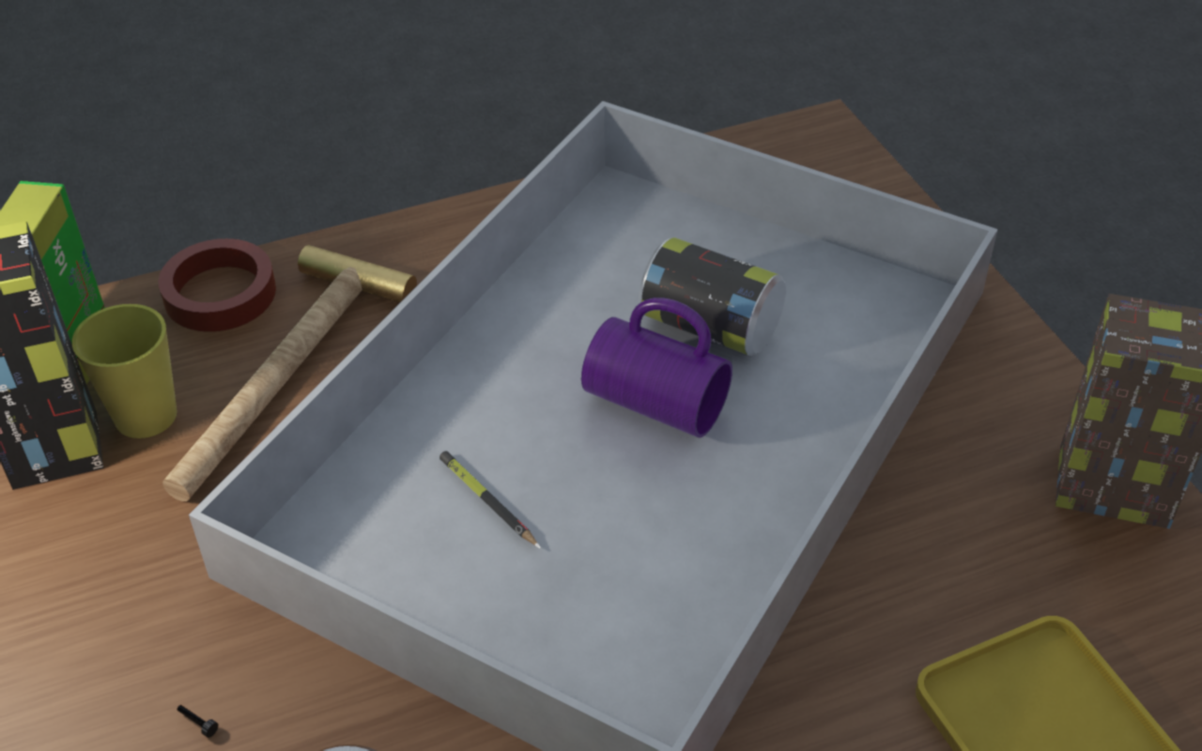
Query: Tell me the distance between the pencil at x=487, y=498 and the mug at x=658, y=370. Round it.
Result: Approx. 7 inches
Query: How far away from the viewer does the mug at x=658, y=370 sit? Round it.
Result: Approx. 46 inches
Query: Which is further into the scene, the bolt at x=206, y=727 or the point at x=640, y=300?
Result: The point at x=640, y=300
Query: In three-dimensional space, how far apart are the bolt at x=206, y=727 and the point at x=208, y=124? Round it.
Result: Approx. 72 inches
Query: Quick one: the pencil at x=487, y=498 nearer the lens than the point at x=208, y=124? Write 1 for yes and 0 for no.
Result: 1
